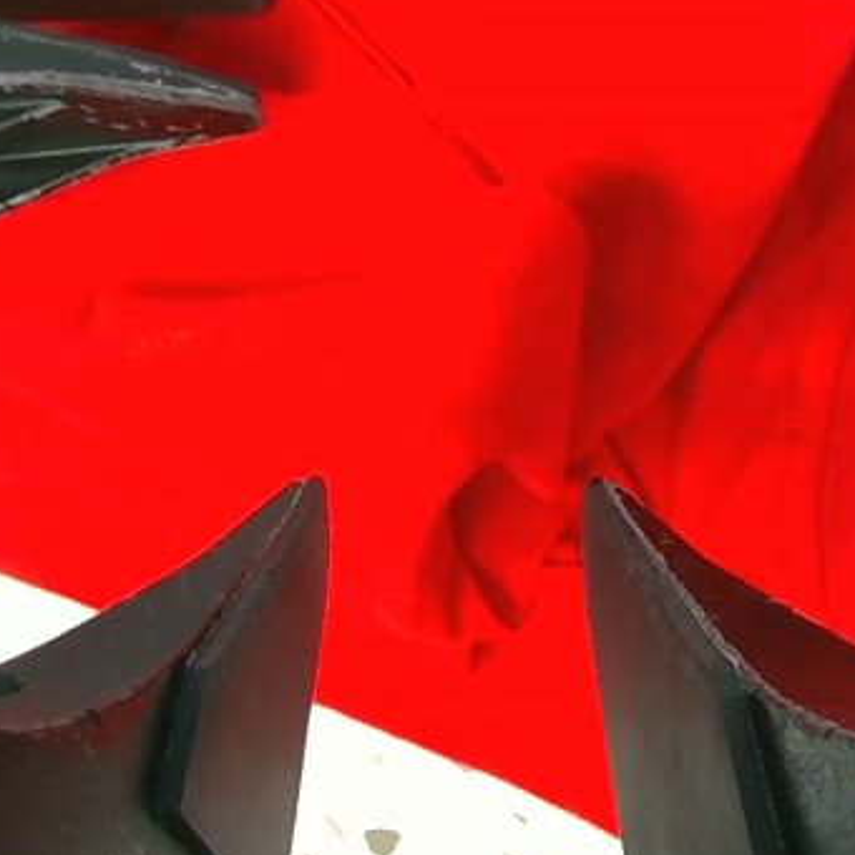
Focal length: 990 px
Need the left-right offset of the red cloth at pixel (675, 114) wrt the fingertips. right by 37 mm
How far in front of the end effector tip, along its axis, is the red cloth at pixel (675, 114)? approx. 60 mm
